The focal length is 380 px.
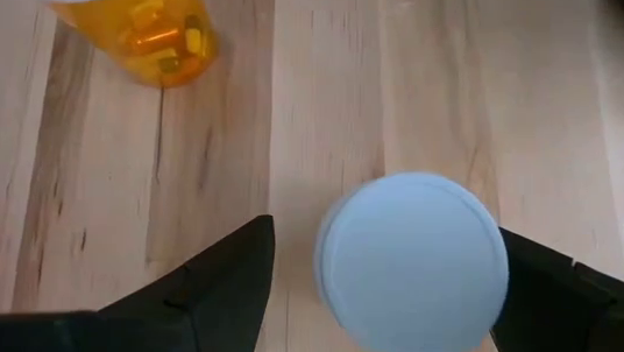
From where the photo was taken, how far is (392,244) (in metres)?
0.069

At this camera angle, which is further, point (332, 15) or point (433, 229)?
point (332, 15)

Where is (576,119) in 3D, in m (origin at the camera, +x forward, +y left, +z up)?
(0.145, -0.108, 0.023)

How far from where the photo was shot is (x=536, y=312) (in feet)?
0.231

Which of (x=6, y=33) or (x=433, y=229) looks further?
(x=6, y=33)

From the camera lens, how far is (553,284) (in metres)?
0.065

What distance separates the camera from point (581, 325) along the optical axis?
5.9 cm

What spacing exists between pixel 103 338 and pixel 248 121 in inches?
4.44

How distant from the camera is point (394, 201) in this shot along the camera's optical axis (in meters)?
0.070

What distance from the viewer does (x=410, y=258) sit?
6.8 centimetres

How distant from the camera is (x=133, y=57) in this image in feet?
0.424

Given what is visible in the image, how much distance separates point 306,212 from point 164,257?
5.3cm

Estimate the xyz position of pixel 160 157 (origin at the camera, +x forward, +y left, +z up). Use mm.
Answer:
(146, 57, 7)

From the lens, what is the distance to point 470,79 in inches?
5.88

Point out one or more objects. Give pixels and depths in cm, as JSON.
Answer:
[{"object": "cap", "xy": [412, 268], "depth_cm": 6.8}]

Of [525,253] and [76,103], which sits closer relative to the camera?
[525,253]

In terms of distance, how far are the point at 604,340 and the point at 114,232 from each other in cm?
14.4

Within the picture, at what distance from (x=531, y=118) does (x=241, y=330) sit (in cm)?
13.4
